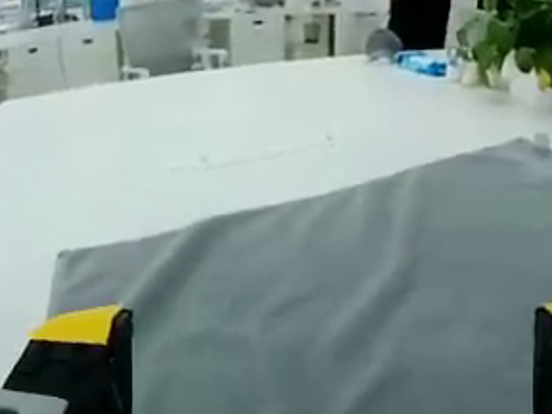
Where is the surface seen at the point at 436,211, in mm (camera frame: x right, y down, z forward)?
(179, 9, 435)

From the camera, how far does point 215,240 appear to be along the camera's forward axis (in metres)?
0.403

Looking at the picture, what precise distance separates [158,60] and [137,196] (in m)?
2.146

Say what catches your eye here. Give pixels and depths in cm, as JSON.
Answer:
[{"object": "flat grey towel", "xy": [384, 296], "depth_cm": 32.6}]

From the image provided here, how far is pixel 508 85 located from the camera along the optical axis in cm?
88.0

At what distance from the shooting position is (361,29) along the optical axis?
340.9 cm

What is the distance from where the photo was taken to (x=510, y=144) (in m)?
0.586

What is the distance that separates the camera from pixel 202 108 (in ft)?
2.636

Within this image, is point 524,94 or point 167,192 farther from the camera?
point 524,94

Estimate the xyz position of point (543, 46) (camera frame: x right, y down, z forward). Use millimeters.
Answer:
(547, -315, 655)

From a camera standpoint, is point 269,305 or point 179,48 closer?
point 269,305

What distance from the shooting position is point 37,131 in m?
0.717

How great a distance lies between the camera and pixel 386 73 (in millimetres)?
1013

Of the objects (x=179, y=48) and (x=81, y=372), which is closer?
(x=81, y=372)

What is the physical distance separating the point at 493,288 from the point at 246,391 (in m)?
0.225

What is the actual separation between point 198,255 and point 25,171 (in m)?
0.389

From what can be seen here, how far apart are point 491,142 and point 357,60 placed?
26.74 inches

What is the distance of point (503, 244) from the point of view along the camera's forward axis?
1.215 feet
